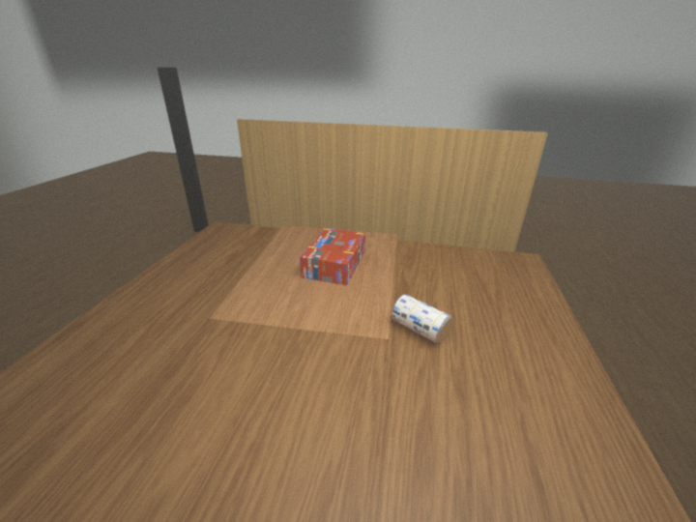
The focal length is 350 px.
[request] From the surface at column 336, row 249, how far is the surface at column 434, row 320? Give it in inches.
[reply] Approximately 14.4 inches
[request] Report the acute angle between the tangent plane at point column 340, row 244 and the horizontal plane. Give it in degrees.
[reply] Approximately 0°
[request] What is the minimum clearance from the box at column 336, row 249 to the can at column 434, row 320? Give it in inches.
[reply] Approximately 7.1 inches
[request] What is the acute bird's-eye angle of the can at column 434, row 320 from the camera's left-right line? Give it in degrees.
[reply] Approximately 43°
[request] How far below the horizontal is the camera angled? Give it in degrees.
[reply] Approximately 29°
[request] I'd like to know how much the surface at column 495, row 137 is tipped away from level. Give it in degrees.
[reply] Approximately 90°
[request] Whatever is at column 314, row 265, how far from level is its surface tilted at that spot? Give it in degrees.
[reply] Approximately 90°
